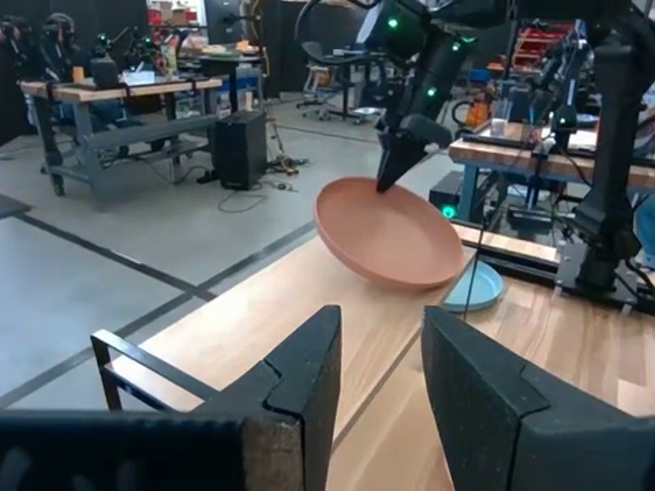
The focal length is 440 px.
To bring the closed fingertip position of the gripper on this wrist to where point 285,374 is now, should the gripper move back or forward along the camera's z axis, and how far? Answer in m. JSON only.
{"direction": "back", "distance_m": 0.039}

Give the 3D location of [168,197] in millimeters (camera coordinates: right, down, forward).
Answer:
(-1307, -399, 3702)

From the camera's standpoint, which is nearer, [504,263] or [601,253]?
[601,253]

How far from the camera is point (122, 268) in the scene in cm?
262.3

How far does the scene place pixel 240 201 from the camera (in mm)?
3644

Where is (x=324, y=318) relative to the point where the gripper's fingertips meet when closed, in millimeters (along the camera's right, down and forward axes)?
(-16, -5, -15)

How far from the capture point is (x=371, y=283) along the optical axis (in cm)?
49.6

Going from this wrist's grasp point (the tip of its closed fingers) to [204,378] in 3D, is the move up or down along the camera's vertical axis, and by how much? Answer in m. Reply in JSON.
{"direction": "down", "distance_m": 0.085}

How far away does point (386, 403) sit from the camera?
0.532 meters

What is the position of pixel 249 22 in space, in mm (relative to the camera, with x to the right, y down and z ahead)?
(-791, -2262, 4514)

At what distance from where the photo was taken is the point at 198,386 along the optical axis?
302 millimetres

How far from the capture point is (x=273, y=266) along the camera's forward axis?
0.527 meters

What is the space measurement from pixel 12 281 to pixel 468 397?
2.960 m

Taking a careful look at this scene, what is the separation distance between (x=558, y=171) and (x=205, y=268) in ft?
6.347

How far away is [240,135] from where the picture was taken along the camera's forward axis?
3.687 m

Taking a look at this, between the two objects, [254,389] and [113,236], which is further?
[113,236]

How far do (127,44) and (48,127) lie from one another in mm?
904

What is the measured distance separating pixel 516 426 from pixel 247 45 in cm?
512.4

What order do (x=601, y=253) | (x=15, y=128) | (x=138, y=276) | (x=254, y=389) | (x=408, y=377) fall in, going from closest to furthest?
(x=254, y=389) < (x=408, y=377) < (x=601, y=253) < (x=138, y=276) < (x=15, y=128)

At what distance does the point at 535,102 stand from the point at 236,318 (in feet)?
6.667

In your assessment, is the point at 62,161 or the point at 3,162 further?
the point at 3,162

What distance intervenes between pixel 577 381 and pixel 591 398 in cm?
60.3

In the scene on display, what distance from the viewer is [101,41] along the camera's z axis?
3.304 meters

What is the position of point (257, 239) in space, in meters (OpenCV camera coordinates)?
(-0.470, -0.041, 3.007)

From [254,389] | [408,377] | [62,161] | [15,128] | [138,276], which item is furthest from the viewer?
[15,128]

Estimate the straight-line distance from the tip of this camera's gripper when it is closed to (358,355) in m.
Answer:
0.288

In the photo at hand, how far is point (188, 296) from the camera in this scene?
92.71 inches
